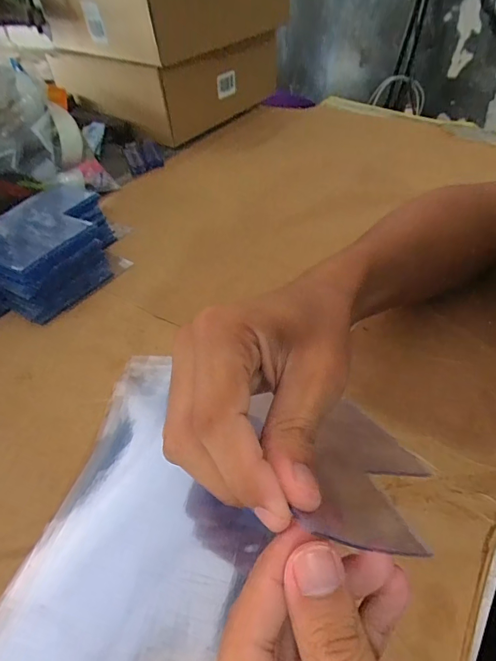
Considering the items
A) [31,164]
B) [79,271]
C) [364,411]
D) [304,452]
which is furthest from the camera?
[31,164]

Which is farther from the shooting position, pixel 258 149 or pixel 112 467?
pixel 258 149

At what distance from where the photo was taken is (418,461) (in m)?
0.263

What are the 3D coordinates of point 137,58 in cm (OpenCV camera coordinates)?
(-14.7, -36.3, 55.6)

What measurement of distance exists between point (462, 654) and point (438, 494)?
0.077 meters

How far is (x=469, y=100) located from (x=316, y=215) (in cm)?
75.7

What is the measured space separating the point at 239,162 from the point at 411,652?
0.533 metres

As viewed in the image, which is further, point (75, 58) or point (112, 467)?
point (75, 58)

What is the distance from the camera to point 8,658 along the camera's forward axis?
0.641 ft

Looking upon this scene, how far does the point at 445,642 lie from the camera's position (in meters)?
0.200

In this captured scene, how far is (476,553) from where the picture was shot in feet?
0.741

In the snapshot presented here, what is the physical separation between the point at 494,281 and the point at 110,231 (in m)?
0.374

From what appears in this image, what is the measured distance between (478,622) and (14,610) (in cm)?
23.2

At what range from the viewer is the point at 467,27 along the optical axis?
854 mm

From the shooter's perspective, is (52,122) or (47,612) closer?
(47,612)

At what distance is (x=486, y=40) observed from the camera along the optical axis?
2.782ft

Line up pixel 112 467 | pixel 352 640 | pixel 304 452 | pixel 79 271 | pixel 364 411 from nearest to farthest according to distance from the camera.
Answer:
pixel 352 640
pixel 304 452
pixel 112 467
pixel 364 411
pixel 79 271

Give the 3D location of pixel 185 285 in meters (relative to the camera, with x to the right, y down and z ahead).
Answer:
(-0.059, -0.043, 0.392)

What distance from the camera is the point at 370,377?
30.6 cm

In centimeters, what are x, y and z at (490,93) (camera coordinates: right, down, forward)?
(53.9, -52.6, 92.5)

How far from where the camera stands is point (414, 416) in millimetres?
287

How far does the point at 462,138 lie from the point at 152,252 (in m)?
0.468

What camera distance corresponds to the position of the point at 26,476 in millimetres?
265
